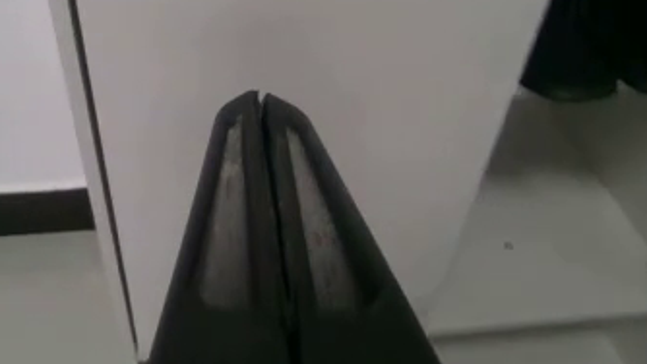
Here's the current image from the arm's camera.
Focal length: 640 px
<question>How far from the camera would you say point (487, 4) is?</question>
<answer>31.1 centimeters.</answer>
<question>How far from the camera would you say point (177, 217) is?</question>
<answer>36.1 centimeters.</answer>
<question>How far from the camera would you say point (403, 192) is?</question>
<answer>39.7 centimeters.</answer>
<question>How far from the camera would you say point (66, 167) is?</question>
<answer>65.2 centimeters.</answer>
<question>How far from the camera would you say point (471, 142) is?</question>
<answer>37.9 centimeters.</answer>
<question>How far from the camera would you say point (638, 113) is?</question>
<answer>61.0 centimeters.</answer>
